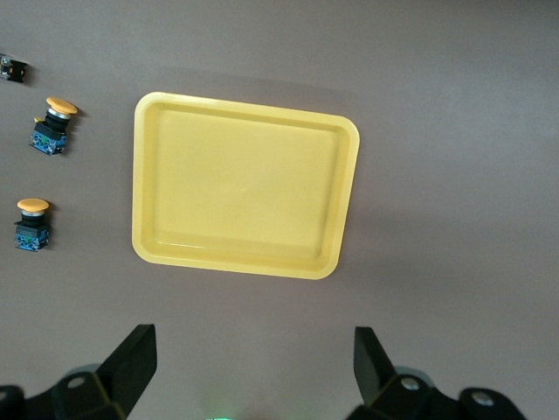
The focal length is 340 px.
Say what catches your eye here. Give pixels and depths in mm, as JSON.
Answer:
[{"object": "yellow tray", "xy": [140, 184], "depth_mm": 517}]

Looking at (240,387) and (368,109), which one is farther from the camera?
(240,387)

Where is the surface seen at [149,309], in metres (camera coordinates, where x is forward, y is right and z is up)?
(0.593, -0.233, -0.172)

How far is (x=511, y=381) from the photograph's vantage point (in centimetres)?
65.8

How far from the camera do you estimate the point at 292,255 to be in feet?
1.90

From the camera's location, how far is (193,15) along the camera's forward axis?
48.3 cm

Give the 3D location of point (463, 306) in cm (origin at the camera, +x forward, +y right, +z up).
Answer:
(61.4, 33.2, -17.4)

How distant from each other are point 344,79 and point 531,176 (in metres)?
0.35

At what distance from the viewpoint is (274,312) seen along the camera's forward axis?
60.3cm

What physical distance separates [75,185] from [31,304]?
0.774 ft

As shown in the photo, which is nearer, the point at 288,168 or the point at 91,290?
the point at 288,168

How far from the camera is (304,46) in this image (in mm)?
498

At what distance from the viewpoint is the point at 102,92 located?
1.654 feet

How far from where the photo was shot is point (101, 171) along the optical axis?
0.53m

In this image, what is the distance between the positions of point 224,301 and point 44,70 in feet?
1.49

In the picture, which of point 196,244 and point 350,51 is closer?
point 350,51

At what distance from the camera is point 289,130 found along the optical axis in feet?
1.73

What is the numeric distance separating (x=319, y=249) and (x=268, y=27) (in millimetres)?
355
